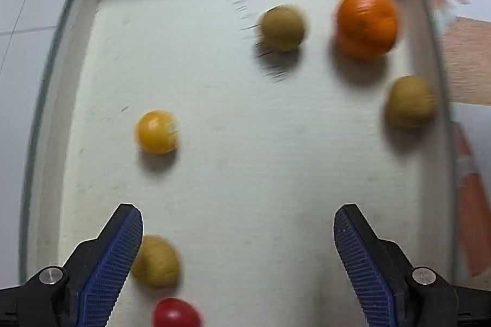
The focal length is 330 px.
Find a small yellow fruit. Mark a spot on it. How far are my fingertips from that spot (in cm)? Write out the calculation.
Where the fingertips would meet: at (237, 208), depth: about 13.1 cm
Small yellow fruit: at (157, 126), depth: about 15.9 cm
Ahead = object depth - fingertip depth = 15.9 - 13.1 = 2.8 cm
Right of the fingertips: about -3.9 cm
Down from the fingertips: about -3.2 cm
Distance = sqrt(ahead^2 + right^2 + down^2) = sqrt(2.8^2 + (-3.9)^2 + (-3.2)^2) = 5.8 cm
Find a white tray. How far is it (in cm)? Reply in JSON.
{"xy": [287, 138], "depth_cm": 17.4}
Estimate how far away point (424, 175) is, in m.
0.162
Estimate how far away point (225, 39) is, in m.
0.191
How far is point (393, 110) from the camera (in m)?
0.161
